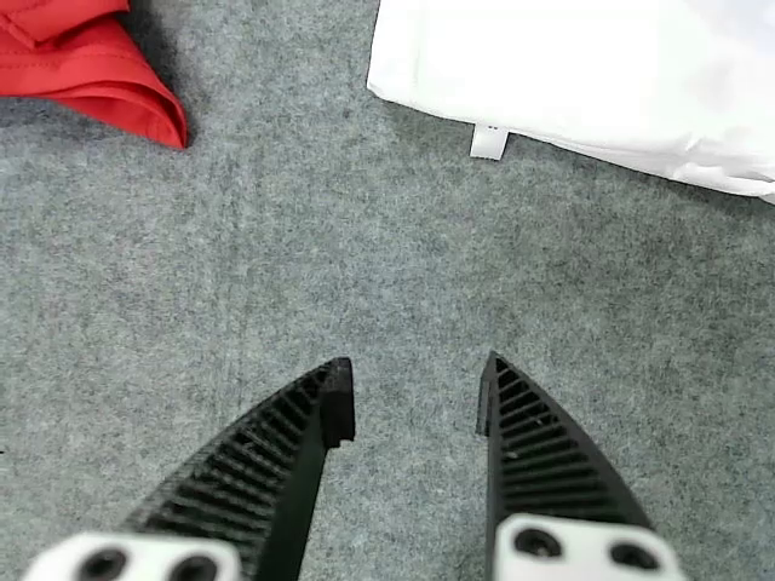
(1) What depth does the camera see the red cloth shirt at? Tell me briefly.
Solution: Approximately 224 millimetres.
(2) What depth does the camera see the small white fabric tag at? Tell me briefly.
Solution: Approximately 243 millimetres.
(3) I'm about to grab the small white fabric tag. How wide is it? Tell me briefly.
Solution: About 14 millimetres.
